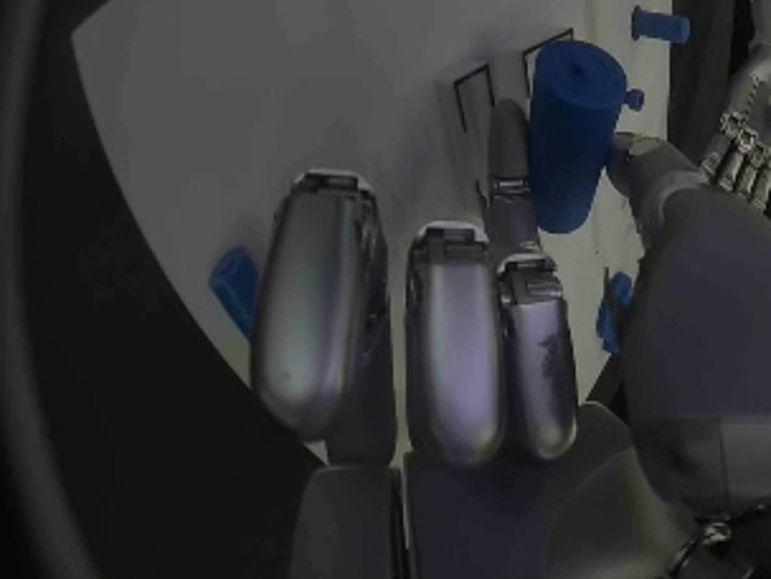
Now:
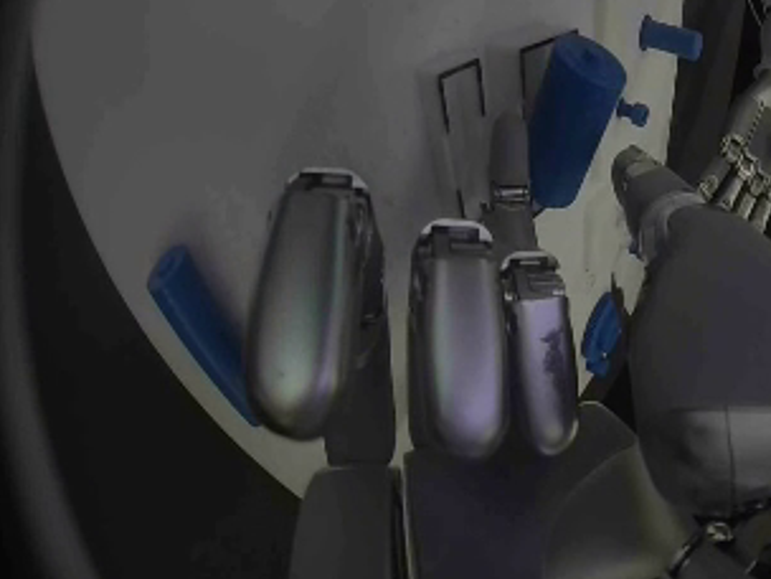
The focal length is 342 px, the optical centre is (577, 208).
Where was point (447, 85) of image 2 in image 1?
[462, 90]
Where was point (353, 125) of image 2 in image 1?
[382, 134]
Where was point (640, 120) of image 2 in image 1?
[637, 105]
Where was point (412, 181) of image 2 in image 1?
[434, 178]
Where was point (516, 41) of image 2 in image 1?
[518, 45]
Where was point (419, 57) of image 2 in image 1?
[435, 69]
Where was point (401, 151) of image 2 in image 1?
[424, 152]
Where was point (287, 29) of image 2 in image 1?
[321, 56]
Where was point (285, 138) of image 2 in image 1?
[324, 149]
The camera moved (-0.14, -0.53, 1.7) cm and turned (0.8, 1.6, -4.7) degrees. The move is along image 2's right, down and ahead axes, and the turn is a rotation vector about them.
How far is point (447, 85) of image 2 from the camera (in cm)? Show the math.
Same point in image 1: (462, 90)
Lens distortion: too large to triangulate
Estimated depth ≈ 11.5 cm
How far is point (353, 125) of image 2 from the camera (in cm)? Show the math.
Same point in image 1: (382, 134)
Lens distortion: too large to triangulate
Estimated depth ≈ 9.5 cm
